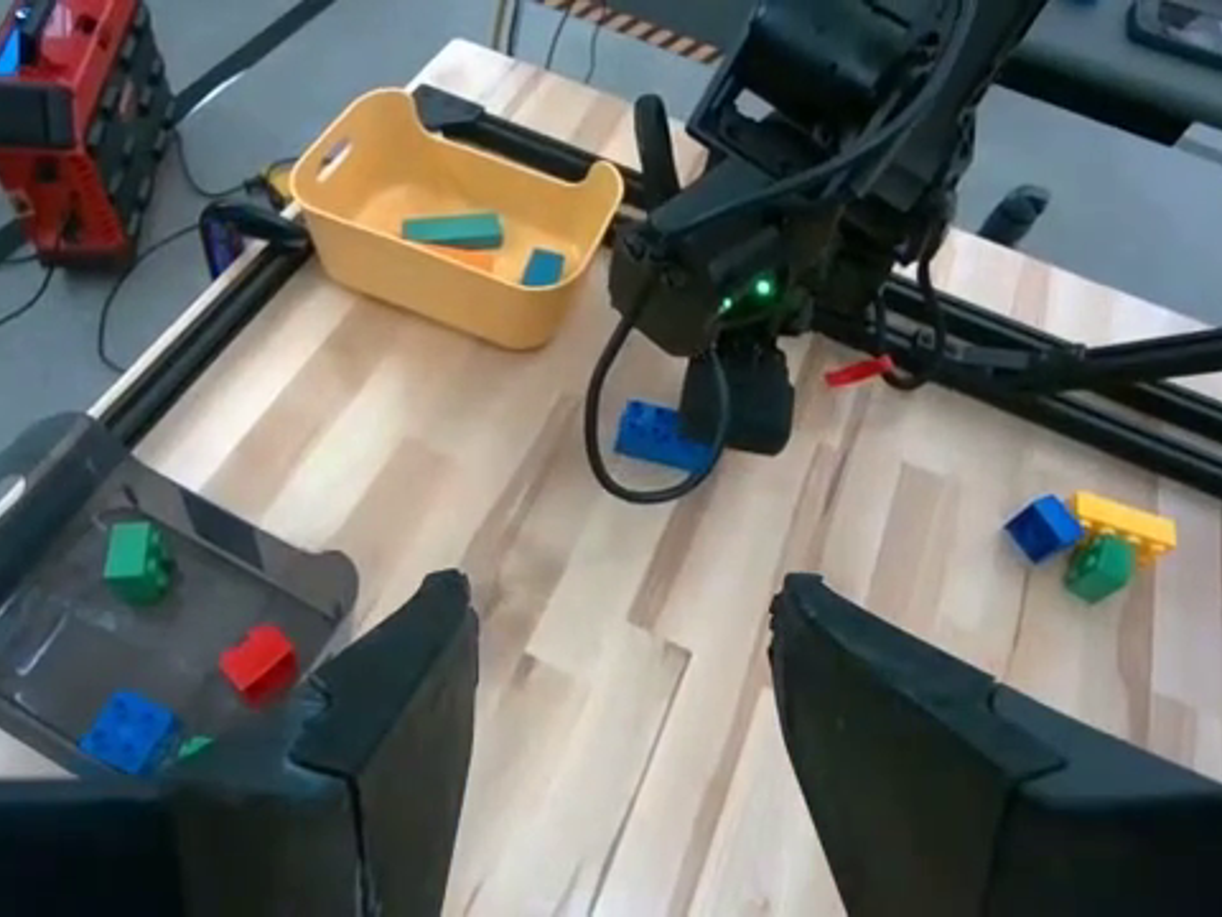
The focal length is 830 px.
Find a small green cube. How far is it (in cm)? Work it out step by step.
Position in the image: (1101, 561)
Edge pixels: (1076, 594), (1126, 543)
Size in pixels = √((1126 − 1076)² + (594 − 543)²) = 71 px
Physical size ≈ 4.3 cm
Depth = focal length × physical size ÷ size in pixels = 830 × 4.3 ÷ 71 = 50.3 cm
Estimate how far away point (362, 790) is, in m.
0.059
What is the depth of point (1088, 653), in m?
0.507
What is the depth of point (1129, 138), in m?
2.237
